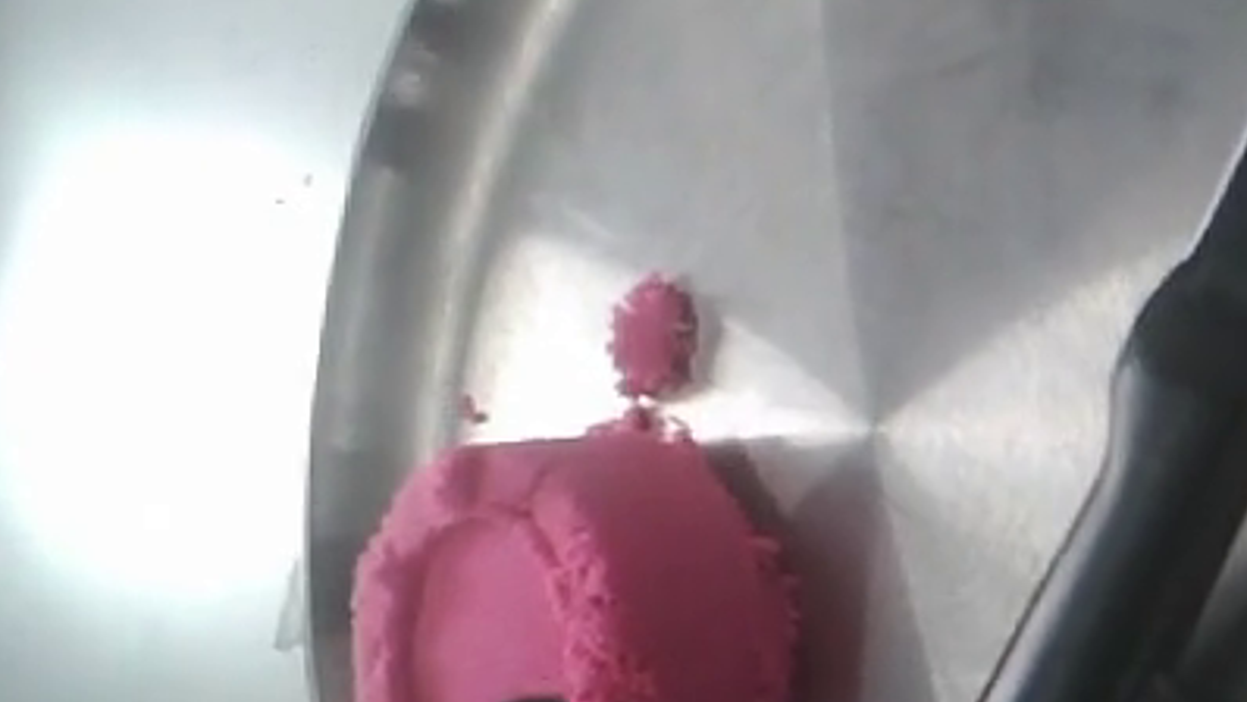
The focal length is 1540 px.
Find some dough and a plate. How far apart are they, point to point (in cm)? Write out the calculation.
Dough: at (556, 640), depth ≈ 21.5 cm
Plate: at (979, 126), depth ≈ 22.0 cm
Difference in the image plane ≈ 9.4 cm
Depth difference = 22.0 - 21.5 = 0.5 cm
Straight-line distance = √(difference in the image plane² + depth difference²) = √(9.4² + 0.5²) = 9.4 cm
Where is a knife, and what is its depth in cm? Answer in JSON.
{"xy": [1198, 405], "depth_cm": 16.9}
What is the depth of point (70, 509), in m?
0.42
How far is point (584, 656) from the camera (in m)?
0.21
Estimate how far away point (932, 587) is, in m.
0.21
